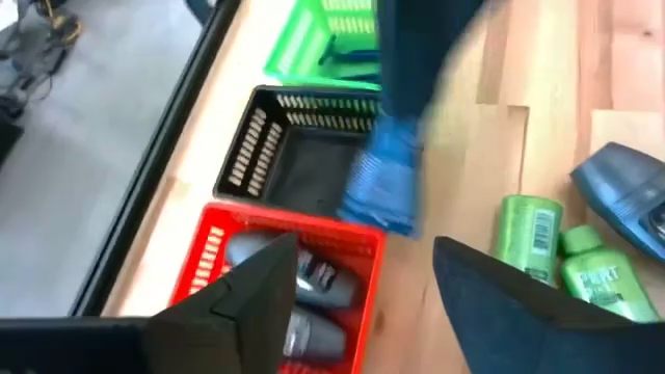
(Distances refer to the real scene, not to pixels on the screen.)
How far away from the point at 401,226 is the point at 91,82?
2591 mm

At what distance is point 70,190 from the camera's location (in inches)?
71.49

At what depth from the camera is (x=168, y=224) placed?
0.354 m

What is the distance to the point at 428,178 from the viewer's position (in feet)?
0.932

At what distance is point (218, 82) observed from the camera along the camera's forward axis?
41.0 centimetres

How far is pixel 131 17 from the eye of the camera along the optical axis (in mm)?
2251

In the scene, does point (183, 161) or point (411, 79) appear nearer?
point (411, 79)

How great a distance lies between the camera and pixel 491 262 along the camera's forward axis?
0.275 ft

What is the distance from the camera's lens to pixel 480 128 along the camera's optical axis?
286mm

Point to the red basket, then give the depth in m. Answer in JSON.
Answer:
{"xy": [358, 244], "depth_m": 0.248}

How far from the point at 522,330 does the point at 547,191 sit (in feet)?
0.743

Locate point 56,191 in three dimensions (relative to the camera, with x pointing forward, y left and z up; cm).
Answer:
(184.9, 155.0, -1.0)

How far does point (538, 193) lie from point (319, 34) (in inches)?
10.45

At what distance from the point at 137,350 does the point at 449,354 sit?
24.3 cm

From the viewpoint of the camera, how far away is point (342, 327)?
254 millimetres

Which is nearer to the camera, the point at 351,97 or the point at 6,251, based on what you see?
the point at 351,97

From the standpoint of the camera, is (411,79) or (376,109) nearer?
(411,79)

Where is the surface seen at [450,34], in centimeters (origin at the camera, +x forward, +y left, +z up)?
(12.3, -4.2, 5.7)
